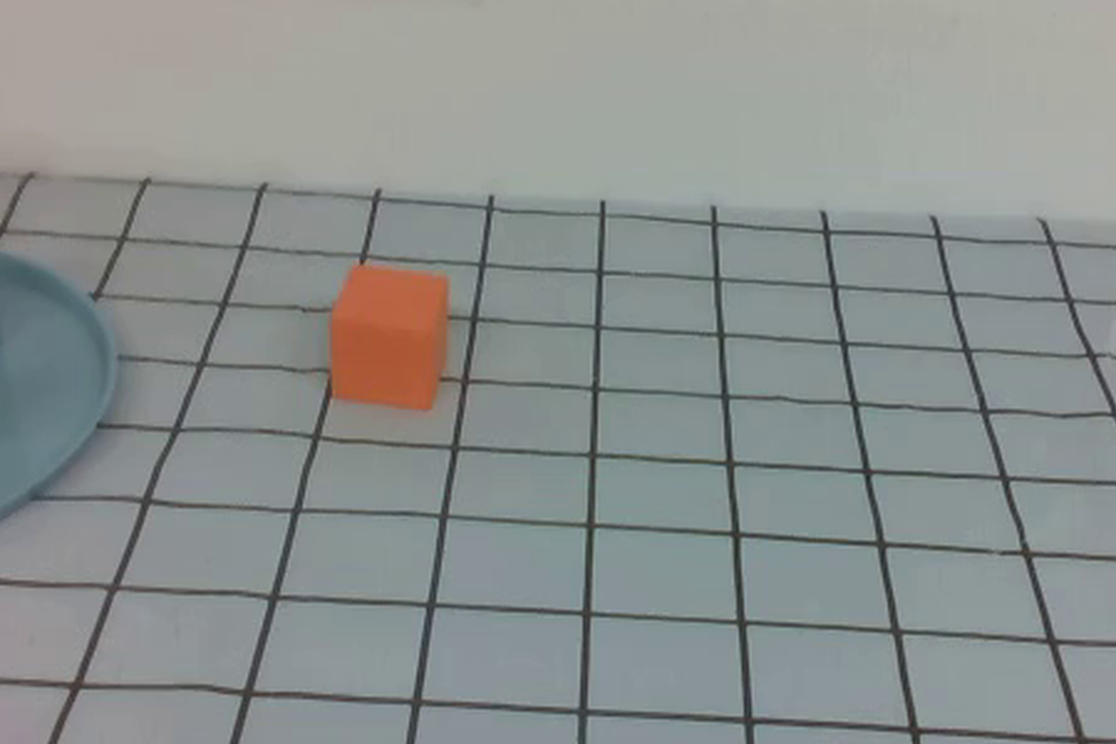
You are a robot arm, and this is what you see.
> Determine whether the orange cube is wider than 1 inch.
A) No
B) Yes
B
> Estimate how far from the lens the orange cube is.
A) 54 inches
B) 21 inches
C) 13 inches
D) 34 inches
B
